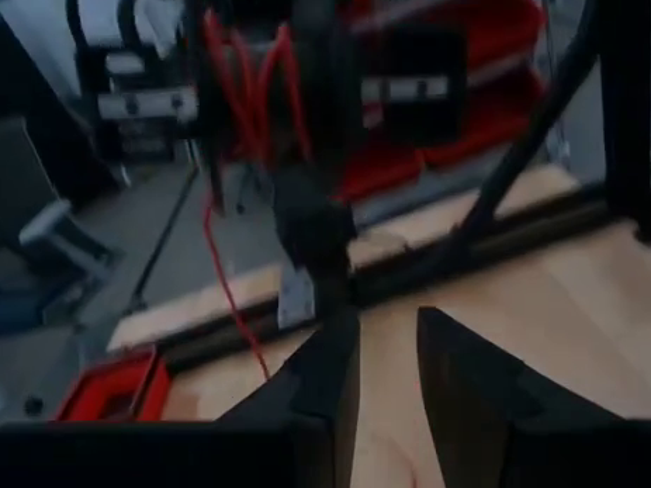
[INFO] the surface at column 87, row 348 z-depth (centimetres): 205
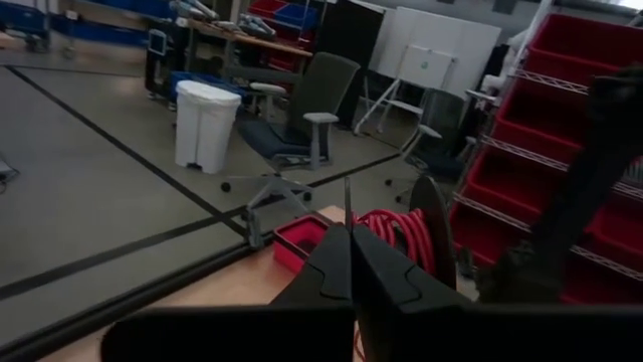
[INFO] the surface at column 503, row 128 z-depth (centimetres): 152
